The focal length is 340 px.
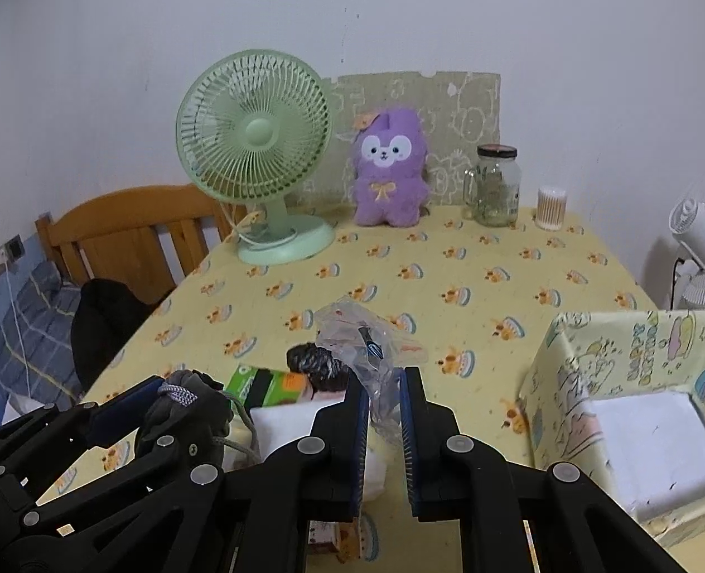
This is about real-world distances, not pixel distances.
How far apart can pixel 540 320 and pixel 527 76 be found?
486 mm

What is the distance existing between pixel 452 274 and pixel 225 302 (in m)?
0.309

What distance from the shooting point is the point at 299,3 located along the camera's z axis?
1.628ft

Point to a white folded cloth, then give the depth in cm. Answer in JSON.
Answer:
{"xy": [295, 419], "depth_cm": 22.9}

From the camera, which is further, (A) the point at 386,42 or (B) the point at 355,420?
(A) the point at 386,42

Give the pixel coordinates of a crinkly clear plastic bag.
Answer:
[366,350]

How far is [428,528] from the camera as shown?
18.0 centimetres

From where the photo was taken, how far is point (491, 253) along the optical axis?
48.0 centimetres

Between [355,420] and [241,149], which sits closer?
[355,420]

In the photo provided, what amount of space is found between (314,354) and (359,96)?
0.517 m

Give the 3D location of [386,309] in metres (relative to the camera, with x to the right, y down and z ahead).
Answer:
(0.039, 0.026, 0.394)

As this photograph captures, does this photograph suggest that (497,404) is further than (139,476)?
Yes

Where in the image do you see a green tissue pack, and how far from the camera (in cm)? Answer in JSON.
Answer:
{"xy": [268, 385], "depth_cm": 27.8}

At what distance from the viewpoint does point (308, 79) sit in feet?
1.285

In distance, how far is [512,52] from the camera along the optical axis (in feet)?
1.587

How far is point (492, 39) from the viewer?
480 millimetres

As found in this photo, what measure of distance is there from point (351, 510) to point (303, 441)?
2.1 centimetres

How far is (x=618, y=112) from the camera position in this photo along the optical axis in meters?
0.481

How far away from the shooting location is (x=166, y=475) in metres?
0.087

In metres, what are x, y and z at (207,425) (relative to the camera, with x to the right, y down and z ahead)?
(-0.067, 0.062, 0.138)
